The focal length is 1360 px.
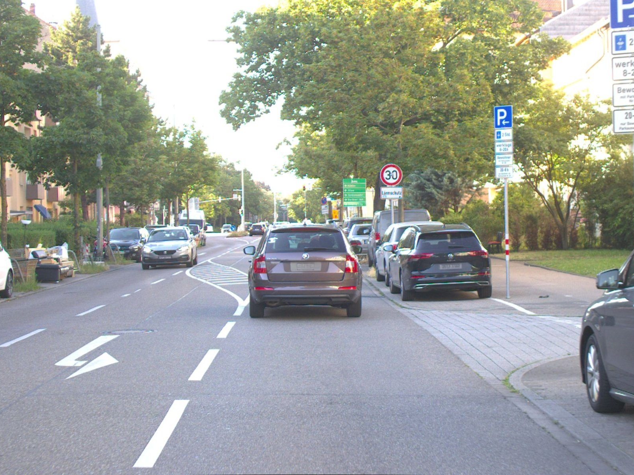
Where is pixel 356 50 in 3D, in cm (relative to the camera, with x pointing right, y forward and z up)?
(103, 3583, 491)

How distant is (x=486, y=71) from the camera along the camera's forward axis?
42342 millimetres

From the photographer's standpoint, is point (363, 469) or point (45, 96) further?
point (45, 96)

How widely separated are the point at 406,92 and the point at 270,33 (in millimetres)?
9244

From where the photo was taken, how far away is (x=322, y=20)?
4211 cm

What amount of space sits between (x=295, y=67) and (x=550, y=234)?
14.6 metres

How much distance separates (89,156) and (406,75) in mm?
14059

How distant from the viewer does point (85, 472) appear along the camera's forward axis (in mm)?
8319

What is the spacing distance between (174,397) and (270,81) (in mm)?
35099

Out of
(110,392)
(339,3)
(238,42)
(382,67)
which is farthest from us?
(238,42)

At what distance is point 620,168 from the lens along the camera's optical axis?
49121 millimetres

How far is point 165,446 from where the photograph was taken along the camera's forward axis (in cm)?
931

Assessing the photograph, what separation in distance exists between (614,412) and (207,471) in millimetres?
3584

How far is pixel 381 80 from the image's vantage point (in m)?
36.1

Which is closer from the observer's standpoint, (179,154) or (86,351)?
(86,351)

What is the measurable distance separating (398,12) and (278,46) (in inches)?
166

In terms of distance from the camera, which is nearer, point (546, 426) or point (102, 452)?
point (102, 452)

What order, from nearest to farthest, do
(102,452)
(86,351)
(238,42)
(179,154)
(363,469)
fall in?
(363,469) < (102,452) < (86,351) < (238,42) < (179,154)

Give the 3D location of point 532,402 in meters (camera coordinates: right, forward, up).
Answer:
(1.83, 11.53, -1.39)

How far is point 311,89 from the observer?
122 ft

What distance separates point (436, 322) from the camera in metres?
20.4

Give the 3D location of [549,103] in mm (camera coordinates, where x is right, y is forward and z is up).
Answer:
(8504, 49751, 4885)

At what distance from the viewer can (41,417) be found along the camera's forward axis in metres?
10.6
